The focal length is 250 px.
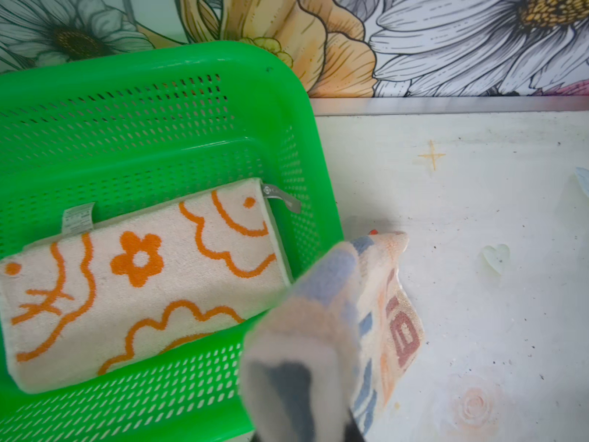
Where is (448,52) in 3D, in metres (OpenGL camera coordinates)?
(0.166, 0.168, -0.251)

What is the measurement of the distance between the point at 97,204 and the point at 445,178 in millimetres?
392

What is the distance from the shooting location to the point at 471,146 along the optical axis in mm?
297

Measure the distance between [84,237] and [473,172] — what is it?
422mm

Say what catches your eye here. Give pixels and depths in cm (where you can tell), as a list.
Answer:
- green basket [154, 69]: 19.7 cm
- held RABBIT towel [383, 321]

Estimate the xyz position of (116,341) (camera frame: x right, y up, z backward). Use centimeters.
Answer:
(-15.7, -10.0, -23.4)

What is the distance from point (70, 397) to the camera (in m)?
0.229

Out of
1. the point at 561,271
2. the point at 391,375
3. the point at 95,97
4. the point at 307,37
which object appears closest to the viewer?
the point at 95,97

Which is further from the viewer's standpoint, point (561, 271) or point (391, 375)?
point (561, 271)

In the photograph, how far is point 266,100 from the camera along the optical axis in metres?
0.220

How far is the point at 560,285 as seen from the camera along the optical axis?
28.2cm

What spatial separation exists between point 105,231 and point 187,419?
0.167 metres

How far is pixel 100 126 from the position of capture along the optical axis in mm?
234

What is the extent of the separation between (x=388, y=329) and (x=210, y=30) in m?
0.322

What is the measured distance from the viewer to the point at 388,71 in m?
0.278

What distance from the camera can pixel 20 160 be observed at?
24.9cm

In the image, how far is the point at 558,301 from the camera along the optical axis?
0.918 feet

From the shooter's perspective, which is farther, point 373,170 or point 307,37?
point 373,170
